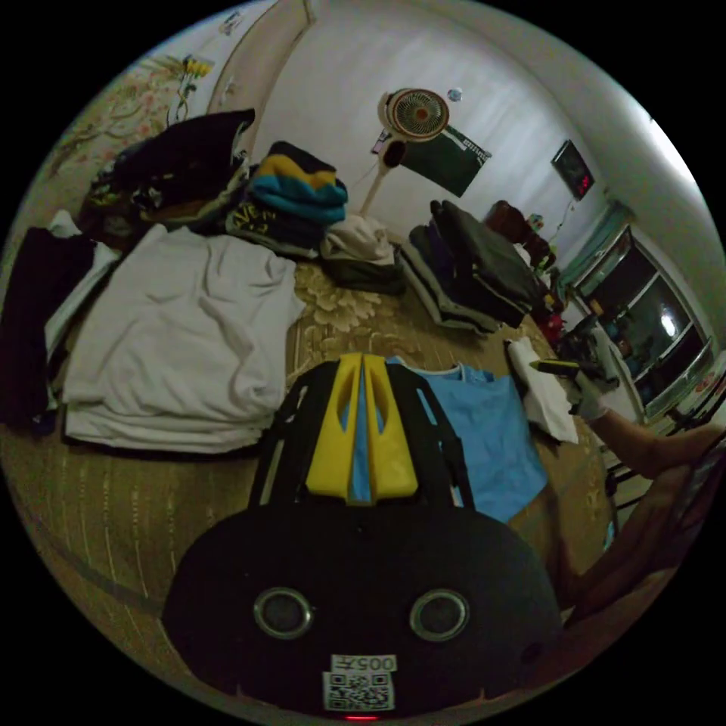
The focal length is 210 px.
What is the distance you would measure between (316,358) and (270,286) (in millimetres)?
150

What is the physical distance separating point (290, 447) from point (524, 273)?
0.71 metres

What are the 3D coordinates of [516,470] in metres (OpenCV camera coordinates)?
(0.357, 0.241, 0.396)

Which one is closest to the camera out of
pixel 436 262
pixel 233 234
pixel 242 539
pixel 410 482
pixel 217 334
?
pixel 242 539

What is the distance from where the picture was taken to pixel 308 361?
36.0 centimetres

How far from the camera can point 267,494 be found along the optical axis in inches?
2.39

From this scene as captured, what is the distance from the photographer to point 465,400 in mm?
443

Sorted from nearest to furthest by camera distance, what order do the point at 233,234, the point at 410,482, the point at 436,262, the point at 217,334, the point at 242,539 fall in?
the point at 242,539, the point at 410,482, the point at 217,334, the point at 233,234, the point at 436,262

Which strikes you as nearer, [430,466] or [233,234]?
[430,466]

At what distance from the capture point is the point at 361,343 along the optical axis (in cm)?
42.5

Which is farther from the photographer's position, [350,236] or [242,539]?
[350,236]

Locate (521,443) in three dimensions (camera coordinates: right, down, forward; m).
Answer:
(0.405, 0.196, 0.449)

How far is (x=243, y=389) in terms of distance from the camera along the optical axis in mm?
188

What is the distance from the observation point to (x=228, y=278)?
0.900ft

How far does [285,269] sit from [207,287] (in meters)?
0.15

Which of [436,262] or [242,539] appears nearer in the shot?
[242,539]

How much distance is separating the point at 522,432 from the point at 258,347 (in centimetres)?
63.1

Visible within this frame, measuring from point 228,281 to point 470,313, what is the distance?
1.930 feet

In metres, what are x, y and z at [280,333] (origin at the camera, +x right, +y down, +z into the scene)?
(-0.123, -0.049, 0.289)

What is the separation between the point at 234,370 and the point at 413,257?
0.67 m

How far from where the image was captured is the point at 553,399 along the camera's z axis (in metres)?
0.56

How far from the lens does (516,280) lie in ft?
1.54

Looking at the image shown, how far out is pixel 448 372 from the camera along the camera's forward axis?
1.521 ft
